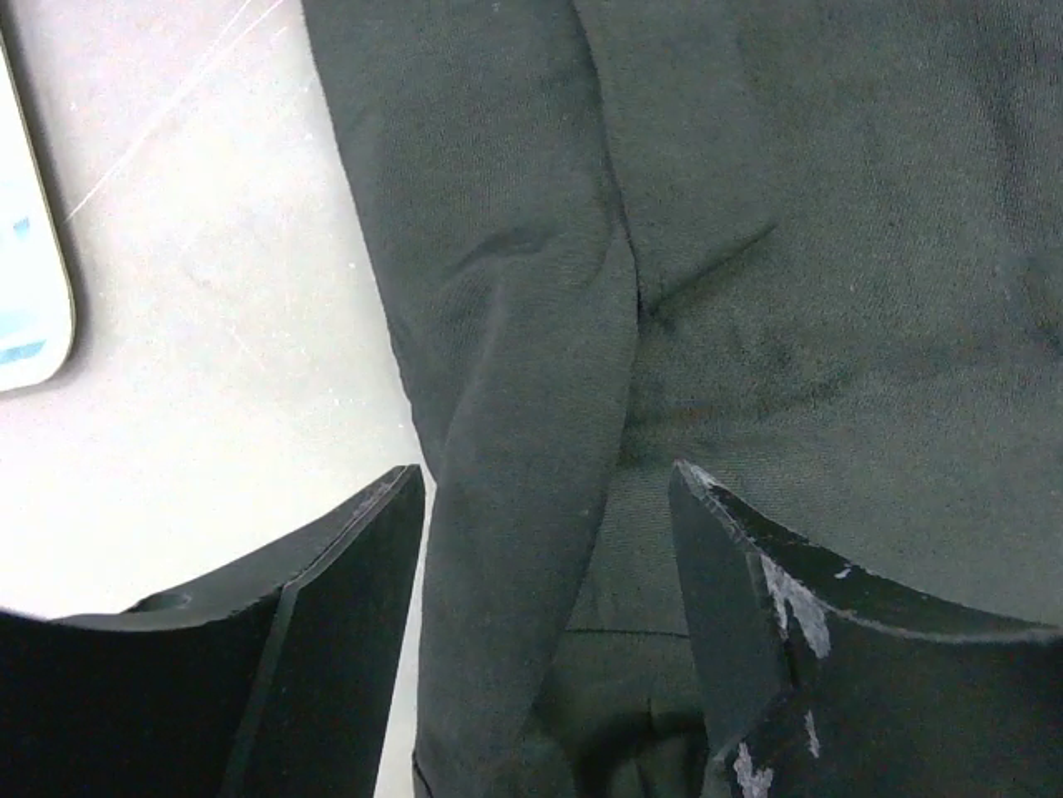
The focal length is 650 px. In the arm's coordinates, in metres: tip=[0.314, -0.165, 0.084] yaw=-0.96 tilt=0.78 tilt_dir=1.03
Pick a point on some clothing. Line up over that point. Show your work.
Clothing: pixel (798, 250)
Spot straight below the gripper: (572, 463)
Error right in the image ≈ 0.049 m
Error up in the image ≈ 0.054 m
Image right, in the arm's axes = (cos(yaw), sin(yaw)) = (cos(-0.96), sin(-0.96)) = (0.574, -0.819)
Image up, in the arm's axes = (-sin(yaw), cos(yaw)) = (0.819, 0.574)
Move = error right × image right + error up × image up = 0.049 × (0.574, -0.819) + 0.054 × (0.819, 0.574) = (0.072, -0.009) m
Target = tip + move = (0.314, -0.165) + (0.072, -0.009) = (0.386, -0.174) m
Distance to move = √(0.072² + (-0.009)²) = 0.073 m
Lined up before the move (within 0.02 m)? 0.073 ≥ 0.02, so no
